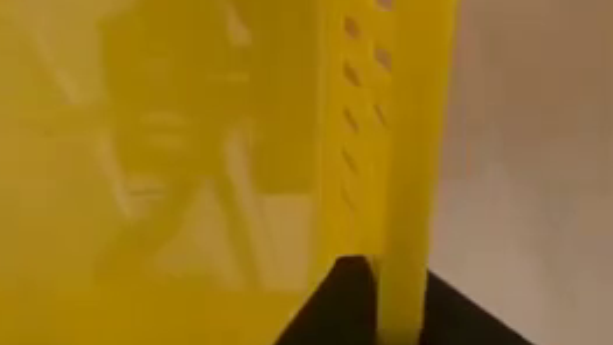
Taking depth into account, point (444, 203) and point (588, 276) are 3.1 centimeters apart.
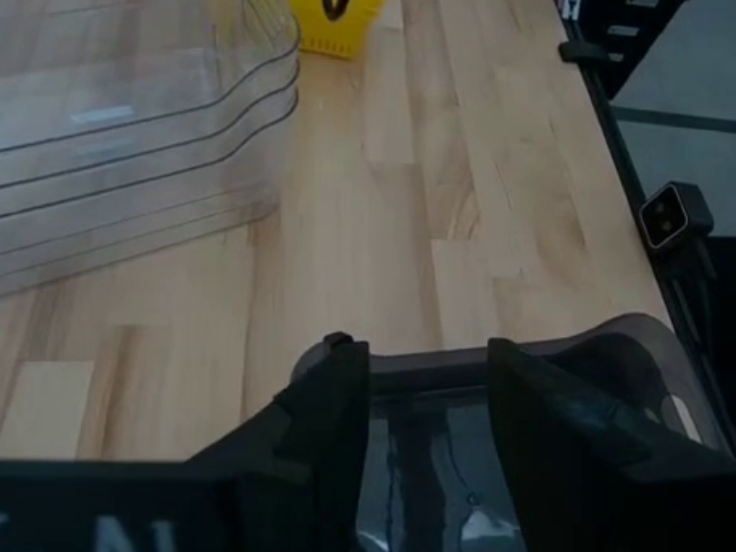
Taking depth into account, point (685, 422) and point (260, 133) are 28.1 centimeters apart.
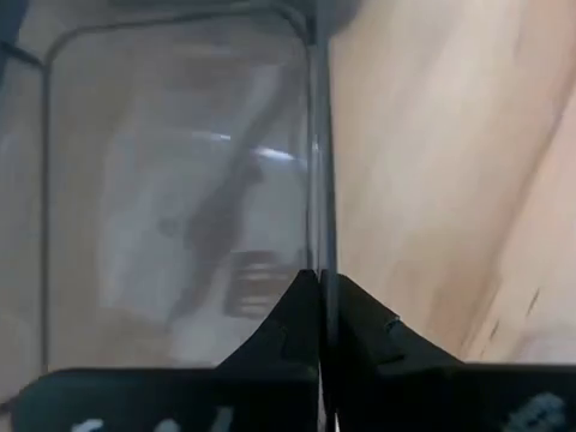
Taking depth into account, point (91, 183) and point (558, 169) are 26.7 centimeters apart.
